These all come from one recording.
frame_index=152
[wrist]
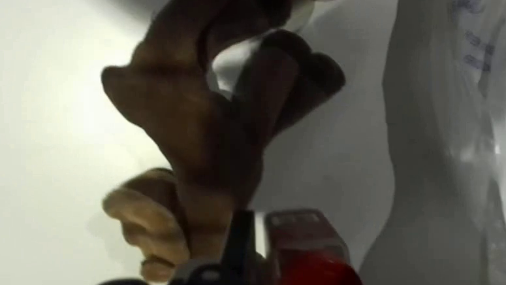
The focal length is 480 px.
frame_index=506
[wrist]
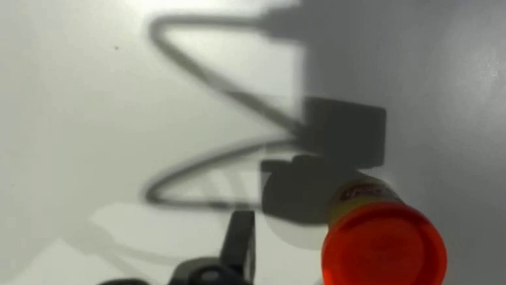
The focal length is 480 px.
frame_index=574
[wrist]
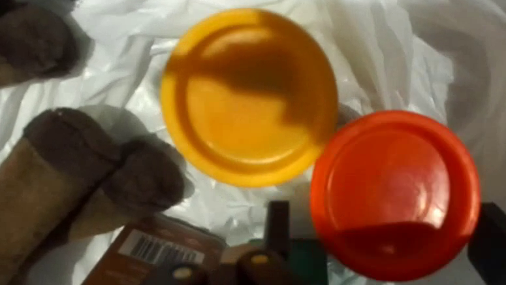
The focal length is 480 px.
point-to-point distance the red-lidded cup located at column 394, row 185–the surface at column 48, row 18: 128 millimetres
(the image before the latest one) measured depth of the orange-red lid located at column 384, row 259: 196 millimetres
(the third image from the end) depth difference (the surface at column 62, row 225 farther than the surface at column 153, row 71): 62 millimetres
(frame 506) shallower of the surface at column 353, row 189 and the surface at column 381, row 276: the surface at column 381, row 276
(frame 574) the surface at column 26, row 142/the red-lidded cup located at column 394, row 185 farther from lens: the surface at column 26, row 142
